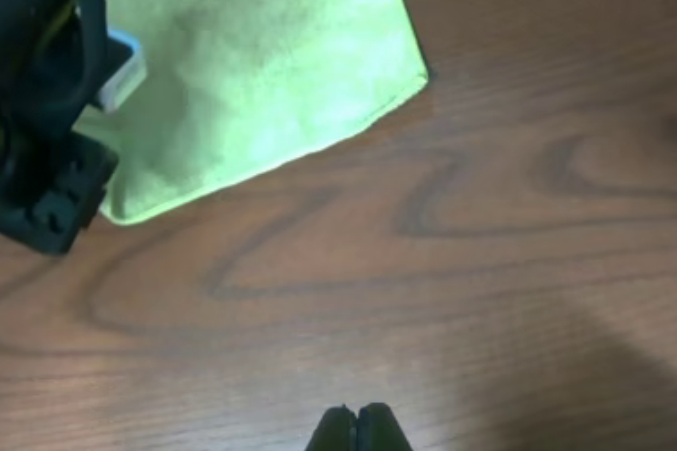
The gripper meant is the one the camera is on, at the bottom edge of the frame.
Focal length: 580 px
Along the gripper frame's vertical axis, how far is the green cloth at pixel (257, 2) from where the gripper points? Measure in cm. Move 5 cm up.
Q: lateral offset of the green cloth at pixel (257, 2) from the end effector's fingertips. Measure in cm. That's 7 cm to the left.
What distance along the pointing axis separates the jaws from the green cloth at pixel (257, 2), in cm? 38 cm or so.
